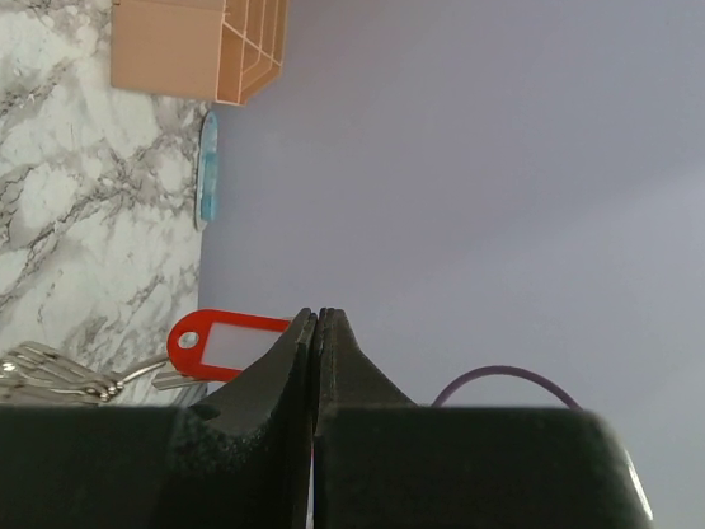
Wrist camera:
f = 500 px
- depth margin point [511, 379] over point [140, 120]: 13 inches
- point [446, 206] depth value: 29 inches
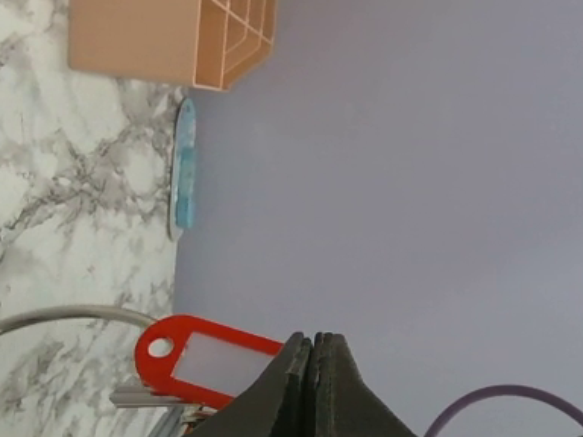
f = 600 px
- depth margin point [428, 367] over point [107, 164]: 10 inches
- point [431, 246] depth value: 29 inches
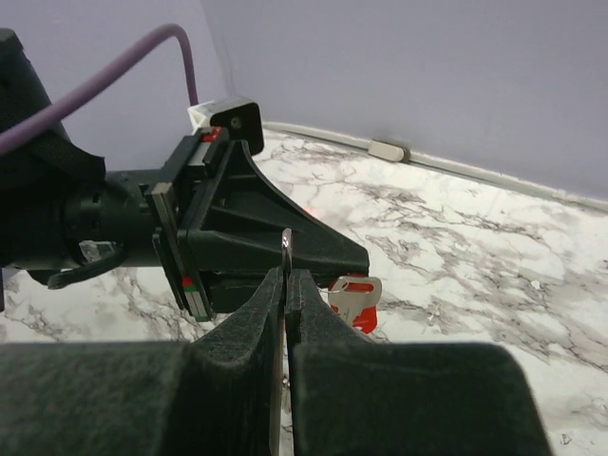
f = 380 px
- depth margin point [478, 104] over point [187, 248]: 13 inches
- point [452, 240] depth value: 18 inches
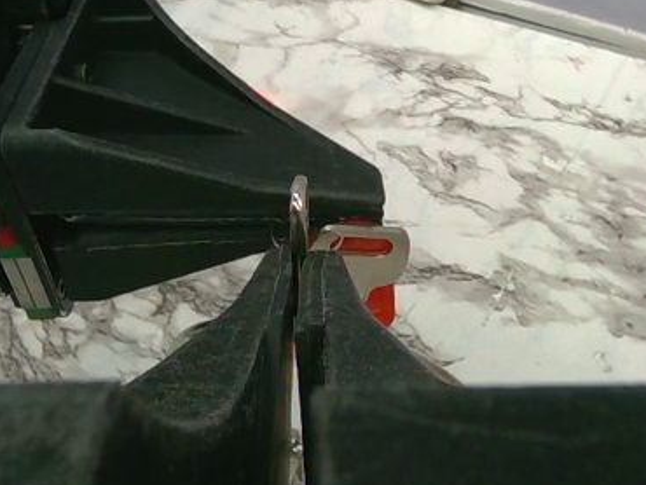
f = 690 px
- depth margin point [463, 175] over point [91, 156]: 11 inches
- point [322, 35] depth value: 21 inches
